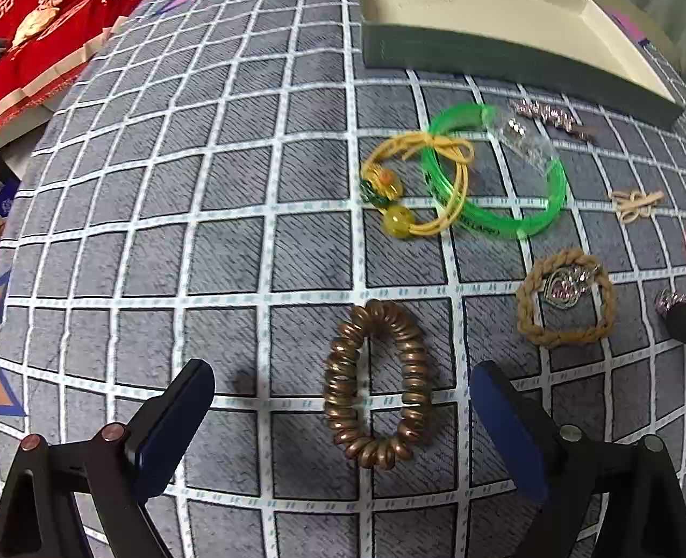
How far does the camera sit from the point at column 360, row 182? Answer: About 13.6 centimeters
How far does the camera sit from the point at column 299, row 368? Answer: About 12.3 centimeters
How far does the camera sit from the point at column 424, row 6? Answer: About 20.2 centimeters
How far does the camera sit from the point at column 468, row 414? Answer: About 11.5 centimeters
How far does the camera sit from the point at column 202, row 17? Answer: About 21.9 centimeters
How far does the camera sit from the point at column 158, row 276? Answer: About 13.7 centimeters
